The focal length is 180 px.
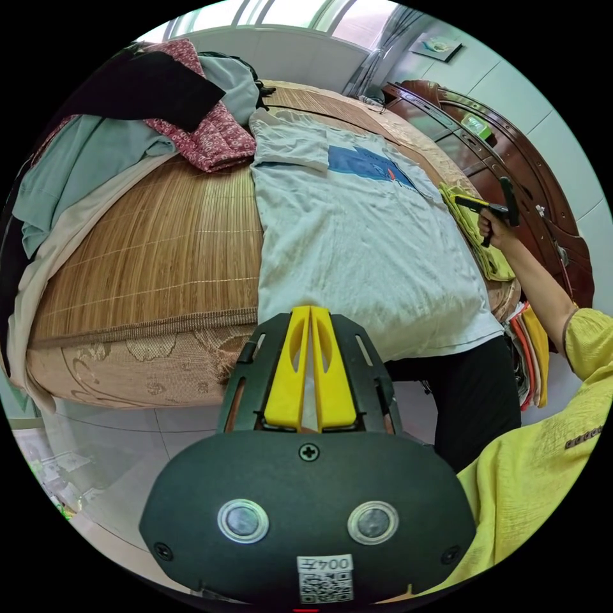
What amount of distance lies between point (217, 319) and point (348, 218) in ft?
0.883

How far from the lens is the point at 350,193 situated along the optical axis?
0.320 metres

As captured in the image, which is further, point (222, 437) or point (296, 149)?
point (296, 149)

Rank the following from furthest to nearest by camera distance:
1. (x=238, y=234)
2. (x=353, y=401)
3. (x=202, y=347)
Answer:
(x=238, y=234) > (x=202, y=347) > (x=353, y=401)

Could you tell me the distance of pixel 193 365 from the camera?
183mm

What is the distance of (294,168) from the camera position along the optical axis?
0.970ft

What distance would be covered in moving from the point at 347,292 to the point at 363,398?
0.185 metres

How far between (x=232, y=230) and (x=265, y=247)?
0.063 m

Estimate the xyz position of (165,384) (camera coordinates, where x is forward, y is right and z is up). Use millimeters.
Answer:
(182, -189, -95)

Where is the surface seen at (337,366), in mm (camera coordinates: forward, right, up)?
(82, 14, -25)

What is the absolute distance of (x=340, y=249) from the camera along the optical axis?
0.260 meters

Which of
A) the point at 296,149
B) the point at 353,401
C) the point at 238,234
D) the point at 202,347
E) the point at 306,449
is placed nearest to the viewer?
the point at 306,449

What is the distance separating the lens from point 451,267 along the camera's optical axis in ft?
1.162

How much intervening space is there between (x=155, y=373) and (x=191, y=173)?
35.2 centimetres

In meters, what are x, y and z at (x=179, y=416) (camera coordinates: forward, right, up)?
(0.632, -0.608, -0.486)

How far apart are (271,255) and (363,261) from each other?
143 millimetres

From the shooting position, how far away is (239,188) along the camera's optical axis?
0.837 feet

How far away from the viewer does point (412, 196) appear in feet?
1.356

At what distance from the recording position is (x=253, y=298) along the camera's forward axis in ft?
0.665

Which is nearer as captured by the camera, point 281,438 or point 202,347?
point 281,438

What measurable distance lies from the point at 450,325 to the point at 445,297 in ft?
0.277

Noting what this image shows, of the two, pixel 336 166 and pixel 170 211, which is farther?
pixel 336 166

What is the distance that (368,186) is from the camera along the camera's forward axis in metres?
0.353
